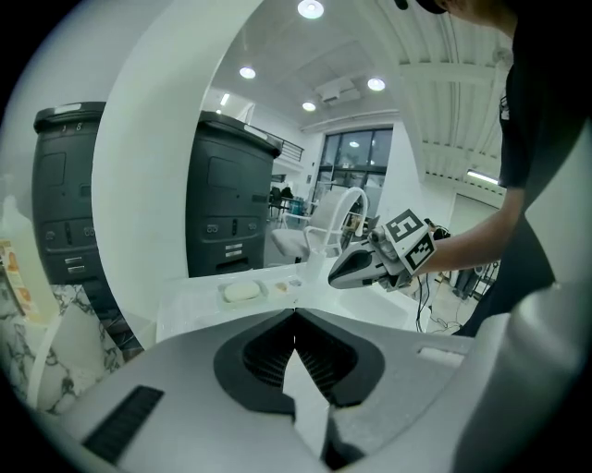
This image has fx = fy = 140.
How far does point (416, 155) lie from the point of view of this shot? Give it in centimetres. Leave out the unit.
228.5
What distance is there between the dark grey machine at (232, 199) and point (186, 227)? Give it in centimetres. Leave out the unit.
24.4
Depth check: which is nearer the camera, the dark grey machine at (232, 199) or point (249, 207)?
dark grey machine at (232, 199)
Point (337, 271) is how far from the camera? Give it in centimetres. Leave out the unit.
26.3
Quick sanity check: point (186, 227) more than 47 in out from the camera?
No
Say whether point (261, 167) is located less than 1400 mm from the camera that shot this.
Yes
